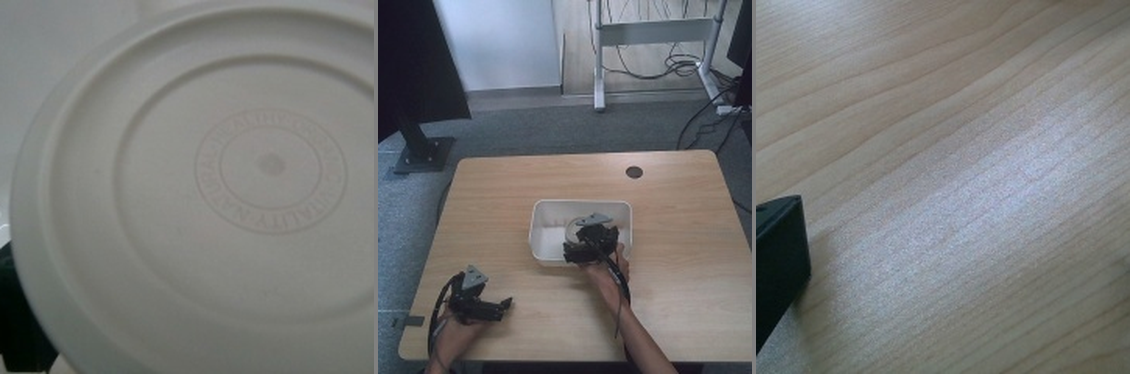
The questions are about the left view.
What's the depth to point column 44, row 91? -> Roughly 14.8 cm.
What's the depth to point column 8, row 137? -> Roughly 14.7 cm.
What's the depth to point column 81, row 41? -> Roughly 14.9 cm.
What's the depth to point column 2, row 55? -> Roughly 13.0 cm.
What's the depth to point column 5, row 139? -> Roughly 14.6 cm.
